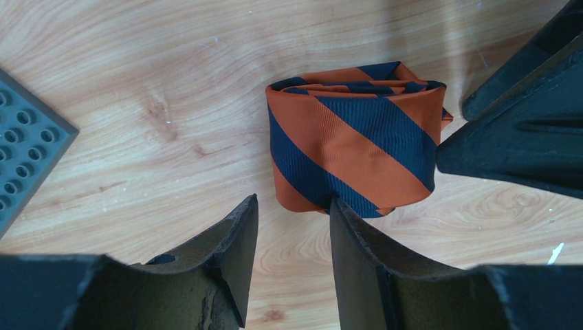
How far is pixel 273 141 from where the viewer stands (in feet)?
0.51

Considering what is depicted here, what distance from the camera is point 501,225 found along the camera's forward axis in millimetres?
207

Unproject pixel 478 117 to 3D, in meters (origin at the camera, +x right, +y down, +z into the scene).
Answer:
(0.071, -0.019, 0.116)

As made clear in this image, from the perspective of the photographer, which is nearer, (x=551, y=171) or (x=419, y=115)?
(x=551, y=171)

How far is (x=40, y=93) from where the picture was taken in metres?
0.18

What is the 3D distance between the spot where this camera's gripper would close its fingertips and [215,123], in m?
0.08

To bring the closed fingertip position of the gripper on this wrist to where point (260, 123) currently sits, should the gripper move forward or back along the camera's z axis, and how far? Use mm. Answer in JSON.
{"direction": "forward", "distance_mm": 39}

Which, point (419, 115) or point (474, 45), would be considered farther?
point (474, 45)

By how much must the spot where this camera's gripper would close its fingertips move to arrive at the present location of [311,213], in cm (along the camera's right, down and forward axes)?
(1.1, 1.4, 5.7)

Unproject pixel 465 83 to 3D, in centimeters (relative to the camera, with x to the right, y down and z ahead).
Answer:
(10.2, -5.1, 17.8)

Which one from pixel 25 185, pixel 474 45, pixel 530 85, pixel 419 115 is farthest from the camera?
pixel 25 185

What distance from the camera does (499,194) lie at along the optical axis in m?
0.20

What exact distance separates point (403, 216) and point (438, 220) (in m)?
0.03

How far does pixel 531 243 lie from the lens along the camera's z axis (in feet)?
0.69

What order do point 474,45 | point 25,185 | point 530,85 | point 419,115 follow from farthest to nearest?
point 25,185, point 474,45, point 419,115, point 530,85

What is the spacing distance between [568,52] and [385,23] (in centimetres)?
9.9

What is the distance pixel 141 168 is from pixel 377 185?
6.06 inches

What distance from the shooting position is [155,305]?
0.04 m

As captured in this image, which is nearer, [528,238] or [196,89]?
[196,89]

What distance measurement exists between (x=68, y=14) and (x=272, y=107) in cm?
13.7

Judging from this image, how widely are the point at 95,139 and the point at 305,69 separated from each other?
144mm

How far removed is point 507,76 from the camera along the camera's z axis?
15.7 centimetres

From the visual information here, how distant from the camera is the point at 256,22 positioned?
0.558 ft

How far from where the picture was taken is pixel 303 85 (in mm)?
154

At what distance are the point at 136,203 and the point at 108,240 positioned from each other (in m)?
0.04

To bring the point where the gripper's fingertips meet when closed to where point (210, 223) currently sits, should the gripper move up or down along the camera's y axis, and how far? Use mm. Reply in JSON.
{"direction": "down", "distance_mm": 22}

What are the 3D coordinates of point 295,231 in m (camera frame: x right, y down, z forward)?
(-0.001, 0.045, 0.211)
